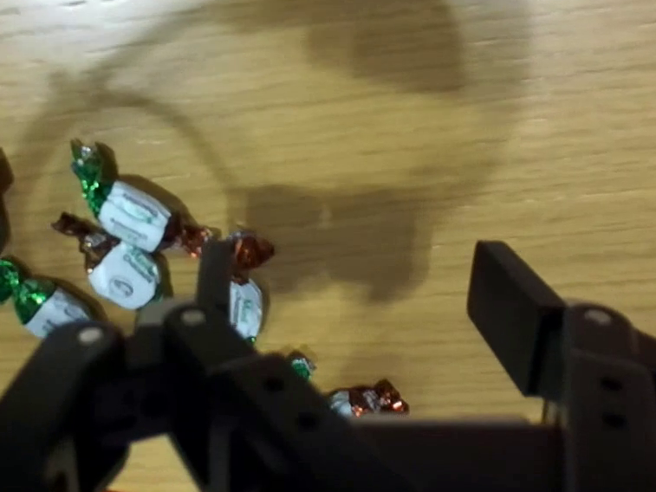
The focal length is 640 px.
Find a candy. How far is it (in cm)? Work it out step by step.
Pixel: (134, 217)
Endpoints: (72, 165), (186, 251)
Size in pixels = sqrt((186 - 72)^2 + (251 - 165)^2) = 143 px
Physical size ≈ 4.8 cm
Depth = focal length * physical size / size in pixels = 640 * 4.8 / 143 = 21.5 cm
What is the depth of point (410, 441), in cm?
9.1
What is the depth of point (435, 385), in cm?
24.5
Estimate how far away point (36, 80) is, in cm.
20.8
